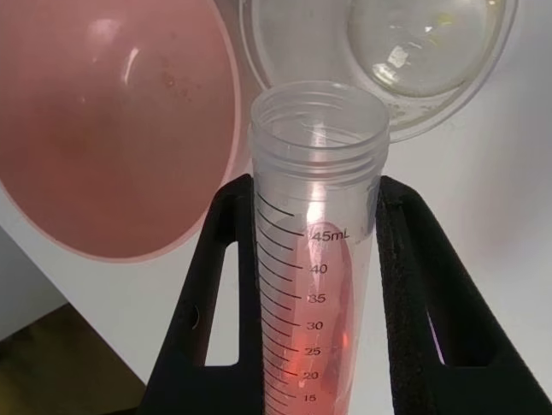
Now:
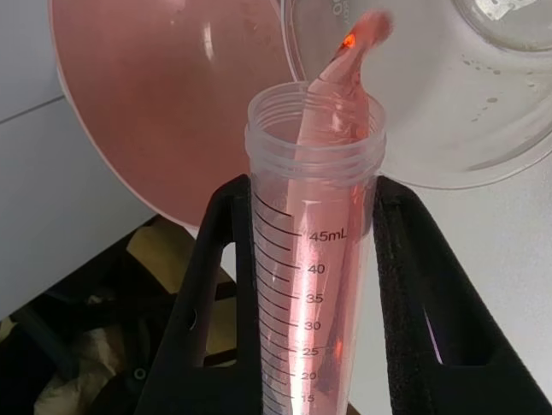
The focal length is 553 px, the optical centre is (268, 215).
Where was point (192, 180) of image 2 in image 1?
[102, 218]
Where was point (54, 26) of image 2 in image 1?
out of view
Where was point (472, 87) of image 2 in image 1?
hidden
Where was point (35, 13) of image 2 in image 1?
out of view
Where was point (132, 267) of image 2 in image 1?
out of view
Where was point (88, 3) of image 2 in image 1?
[12, 36]
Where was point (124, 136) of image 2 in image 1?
[30, 172]
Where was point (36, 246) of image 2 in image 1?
out of view
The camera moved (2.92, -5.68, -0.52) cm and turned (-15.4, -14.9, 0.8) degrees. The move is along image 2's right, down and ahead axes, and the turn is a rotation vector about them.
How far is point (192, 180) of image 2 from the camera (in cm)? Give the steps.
In image 1: (102, 218)
Lens distortion: small
Without the rotation = (102, 218) rotated by (15.4, 14.9, -0.8) degrees = (247, 70)
Parallax in y = 70 - 180 = -110 px
Pixels from centre = 70 - 215 = -145 px
Depth = (focal length * move down - pixels from centre * move ahead) / parallax = (553 * (-5.68) - (-145) * (-0.52)) / (-110) = (-3141.04 - 75.4) / (-110) = -3216.44 / (-110) = 29.2 cm
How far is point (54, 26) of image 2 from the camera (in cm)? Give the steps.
In image 1: out of view, so can't triangulate
Depth ≈ 26.6 cm
